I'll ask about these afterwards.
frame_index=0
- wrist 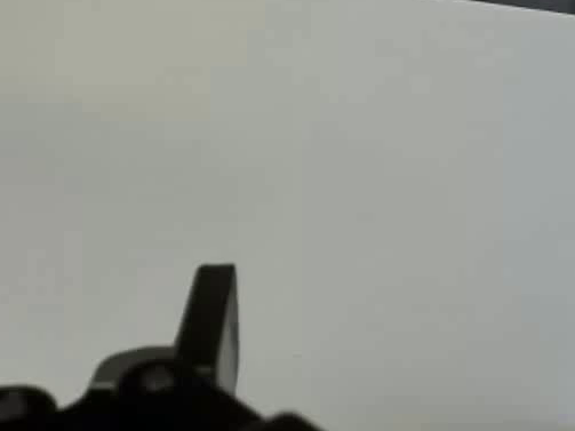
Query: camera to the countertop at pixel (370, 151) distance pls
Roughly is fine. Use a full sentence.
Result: The camera sees the countertop at pixel (370, 151) at a depth of 18 in.
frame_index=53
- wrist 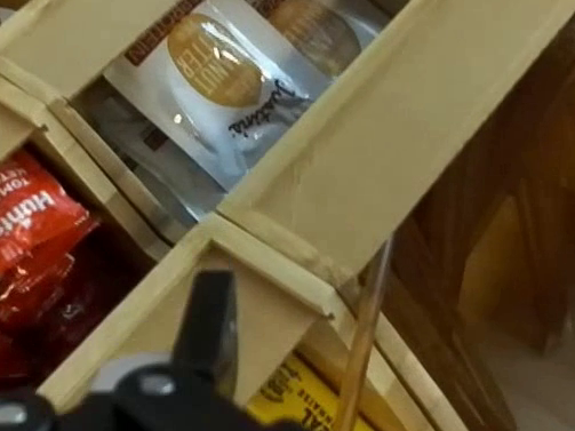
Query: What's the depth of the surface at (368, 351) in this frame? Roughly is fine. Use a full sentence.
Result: Relative to the camera, the surface at (368, 351) sits at a depth of 10 in.
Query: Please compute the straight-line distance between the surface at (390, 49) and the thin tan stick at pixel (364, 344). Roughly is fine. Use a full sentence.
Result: Going straight from the surface at (390, 49) to the thin tan stick at pixel (364, 344) covers 4 in.
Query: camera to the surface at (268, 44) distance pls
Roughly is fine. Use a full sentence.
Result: In this image, the depth of the surface at (268, 44) is roughly 14 in.
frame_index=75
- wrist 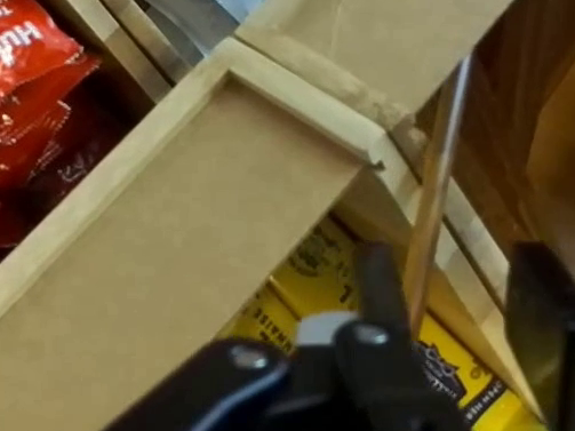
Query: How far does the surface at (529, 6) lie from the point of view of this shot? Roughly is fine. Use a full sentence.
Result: The camera sees the surface at (529, 6) at a depth of 9 in.
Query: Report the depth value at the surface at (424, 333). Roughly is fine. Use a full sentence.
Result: The z-distance from the camera to the surface at (424, 333) is 9 in.
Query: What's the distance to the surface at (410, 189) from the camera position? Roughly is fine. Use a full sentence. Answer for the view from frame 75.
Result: In camera coordinates, the surface at (410, 189) has a depth of 7 in.
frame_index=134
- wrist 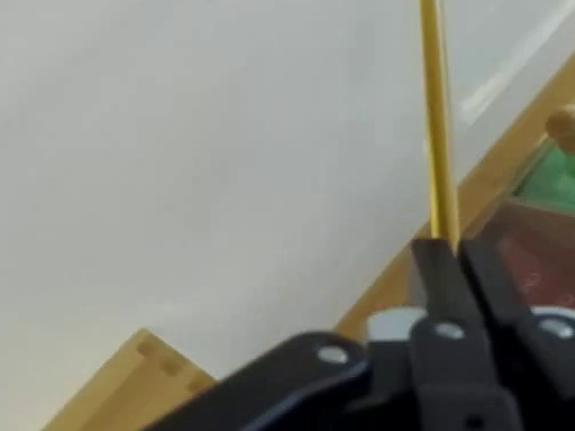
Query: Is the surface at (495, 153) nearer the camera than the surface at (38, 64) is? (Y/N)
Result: N
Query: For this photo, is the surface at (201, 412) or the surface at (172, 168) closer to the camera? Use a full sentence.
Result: In the depth comparison of the surface at (201, 412) and the surface at (172, 168), the closer one is the surface at (201, 412).
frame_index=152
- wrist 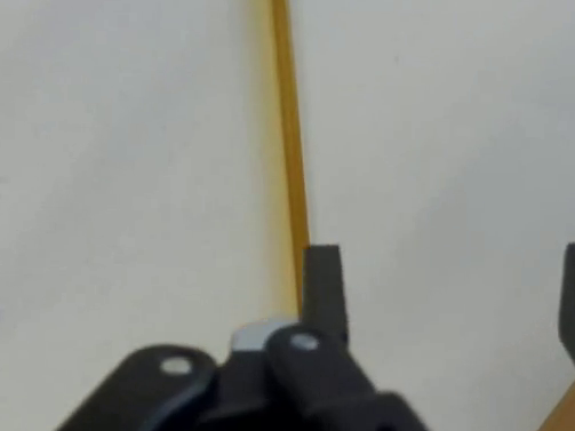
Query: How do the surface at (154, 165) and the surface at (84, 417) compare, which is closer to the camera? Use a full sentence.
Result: Of the surface at (154, 165) and the surface at (84, 417), the shallower in depth is the surface at (84, 417).
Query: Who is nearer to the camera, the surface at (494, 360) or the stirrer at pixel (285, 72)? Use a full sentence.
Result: Of the surface at (494, 360) and the stirrer at pixel (285, 72), the shallower in depth is the stirrer at pixel (285, 72).
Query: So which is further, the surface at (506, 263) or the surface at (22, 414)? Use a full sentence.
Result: Looking at the surface at (506, 263) and the surface at (22, 414), the one further back is the surface at (506, 263).
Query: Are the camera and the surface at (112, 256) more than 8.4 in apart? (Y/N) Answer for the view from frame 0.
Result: Y
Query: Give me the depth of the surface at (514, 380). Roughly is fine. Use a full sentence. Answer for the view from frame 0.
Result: The depth of the surface at (514, 380) is 20 in.
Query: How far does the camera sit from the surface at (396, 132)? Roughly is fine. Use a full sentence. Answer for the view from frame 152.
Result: The z-distance from the camera to the surface at (396, 132) is 11 in.
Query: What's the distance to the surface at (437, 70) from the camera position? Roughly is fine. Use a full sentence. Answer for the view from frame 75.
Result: In camera coordinates, the surface at (437, 70) has a depth of 7 in.
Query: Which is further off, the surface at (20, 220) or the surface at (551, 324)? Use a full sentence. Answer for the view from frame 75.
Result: From the camera's viewpoint, the farther of the surface at (20, 220) and the surface at (551, 324) is the surface at (20, 220).
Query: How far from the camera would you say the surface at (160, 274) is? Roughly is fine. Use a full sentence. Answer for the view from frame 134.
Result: Measured from the camera, the surface at (160, 274) is 12 in away.
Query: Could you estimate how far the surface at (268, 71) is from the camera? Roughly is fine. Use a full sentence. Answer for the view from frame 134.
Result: Judging by eye, the surface at (268, 71) is 12 in from the camera.
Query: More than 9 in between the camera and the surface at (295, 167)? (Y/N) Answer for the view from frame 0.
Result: Y
